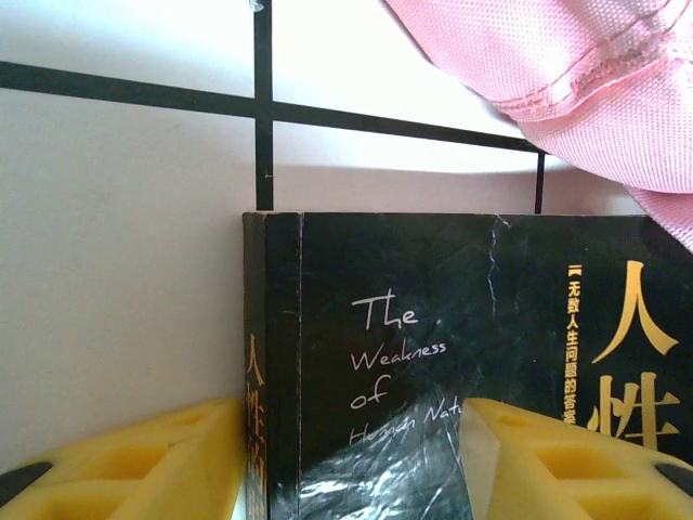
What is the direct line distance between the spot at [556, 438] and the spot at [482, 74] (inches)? 3.3in
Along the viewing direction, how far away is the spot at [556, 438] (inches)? 2.8in
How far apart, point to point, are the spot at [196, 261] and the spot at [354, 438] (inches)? 1.9in
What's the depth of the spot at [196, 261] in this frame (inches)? 3.3in
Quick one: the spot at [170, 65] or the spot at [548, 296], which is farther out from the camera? the spot at [548, 296]
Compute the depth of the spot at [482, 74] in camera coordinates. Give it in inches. 4.2in
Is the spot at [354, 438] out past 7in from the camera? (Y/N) N
